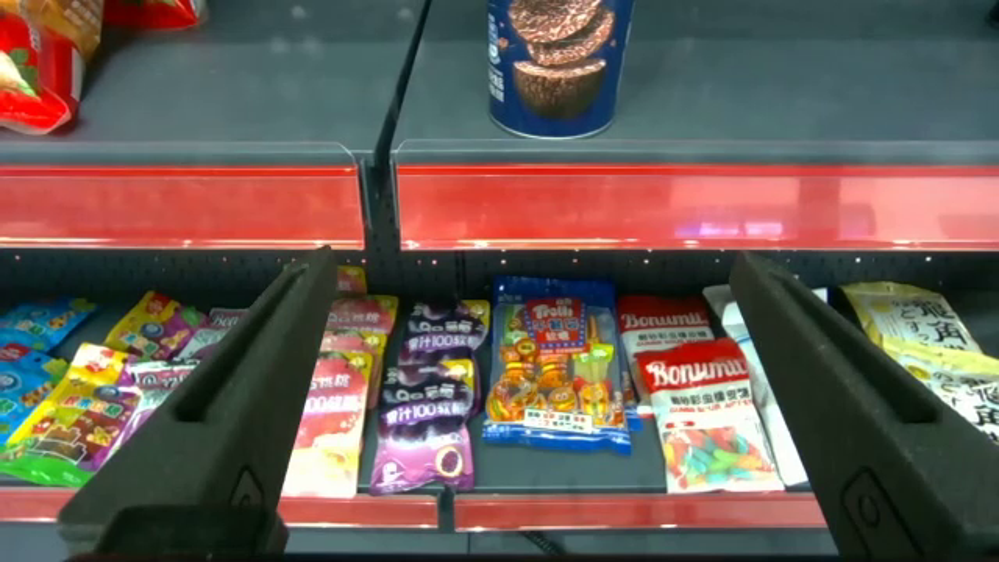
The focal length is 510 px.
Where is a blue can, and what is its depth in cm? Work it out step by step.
Pixel: (556, 38)
Edges: (489, 69), (620, 69)
Size in the image = 620 − 489 = 131 px
Actual size ≈ 6.7 cm
Distance = focal length × actual size / size in the image = 510 × 6.7 / 131 = 26.1 cm
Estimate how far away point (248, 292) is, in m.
0.72
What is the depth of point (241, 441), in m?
0.08
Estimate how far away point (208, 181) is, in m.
0.29
